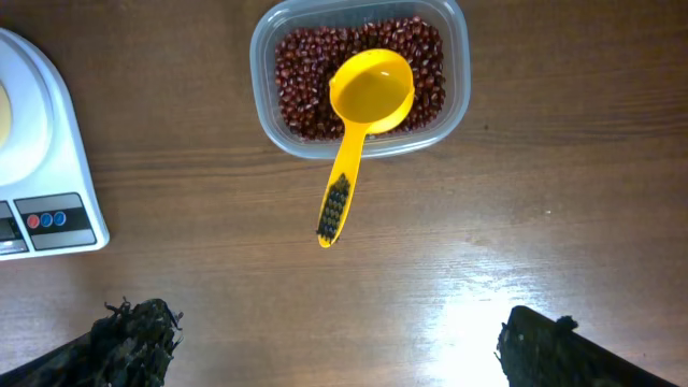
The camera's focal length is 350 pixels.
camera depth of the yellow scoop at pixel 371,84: 28 cm
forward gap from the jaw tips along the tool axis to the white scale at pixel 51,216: 23 cm
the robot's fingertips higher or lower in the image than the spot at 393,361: higher
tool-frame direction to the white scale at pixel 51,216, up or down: down
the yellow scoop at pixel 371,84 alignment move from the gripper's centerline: 2 cm right and 3 cm up
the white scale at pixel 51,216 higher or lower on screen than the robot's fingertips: higher
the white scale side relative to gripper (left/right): left
